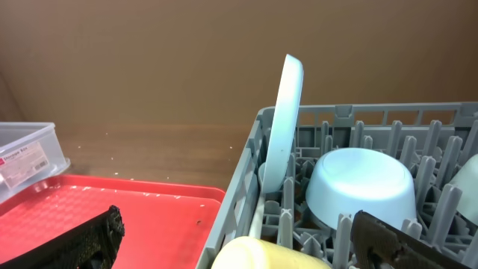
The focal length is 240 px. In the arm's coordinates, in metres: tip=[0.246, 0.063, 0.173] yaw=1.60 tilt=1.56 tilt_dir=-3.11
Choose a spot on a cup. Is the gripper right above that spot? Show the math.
Cup: pixel (269, 253)
Going straight down, the gripper lands: below the picture
Offset right in the picture ≈ 0.015 m
Offset up in the picture ≈ 0.041 m
Picture right, in the arm's axes = (cos(yaw), sin(yaw)) = (cos(1.60), sin(1.60)) = (-0.029, 1.000)
Picture up, in the arm's axes = (-sin(yaw), cos(yaw)) = (-1.000, -0.029)
Move = offset right * picture right + offset up * picture up = 0.015 * (-0.029, 1.000) + 0.041 * (-1.000, -0.029) = (-0.041, 0.014) m
New position = tip + move = (0.246, 0.063) + (-0.041, 0.014) = (0.205, 0.077) m
Length of the move = sqrt((-0.041)^2 + 0.014^2) = 0.043 m
Lined up (within 0.02 m)? 0.043 >= 0.02, so no
